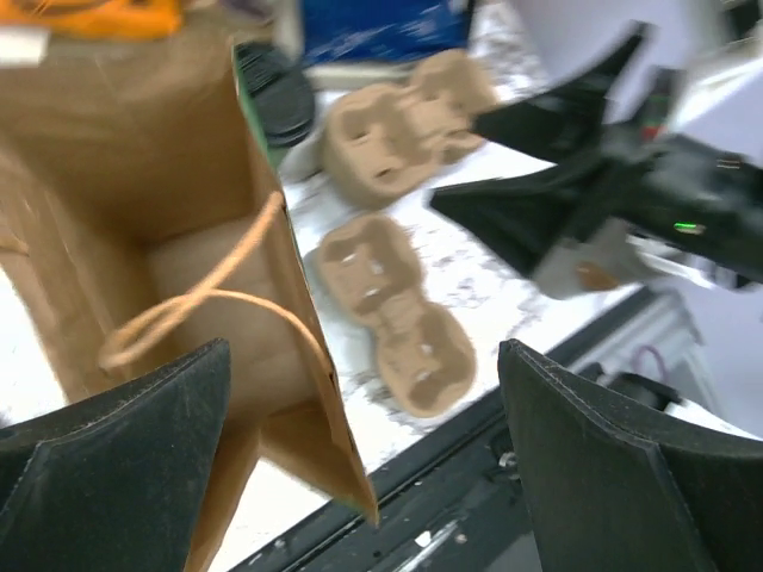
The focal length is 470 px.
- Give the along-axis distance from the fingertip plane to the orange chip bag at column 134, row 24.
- 34.2 centimeters
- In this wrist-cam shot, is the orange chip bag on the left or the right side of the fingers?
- left
